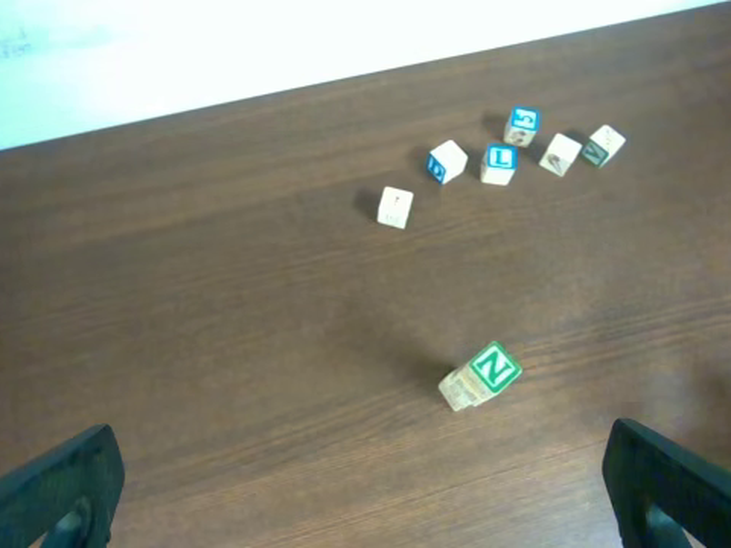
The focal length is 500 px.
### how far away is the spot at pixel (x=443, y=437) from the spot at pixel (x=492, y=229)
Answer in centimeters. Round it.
23 cm

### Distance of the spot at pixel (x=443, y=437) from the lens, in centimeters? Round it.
Close to 46 cm.

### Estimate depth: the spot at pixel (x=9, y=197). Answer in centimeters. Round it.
Around 54 cm.

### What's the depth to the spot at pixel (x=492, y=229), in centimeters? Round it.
Estimated at 54 cm.

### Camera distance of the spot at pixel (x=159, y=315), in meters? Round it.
That's 0.49 m.

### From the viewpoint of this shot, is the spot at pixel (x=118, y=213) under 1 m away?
yes

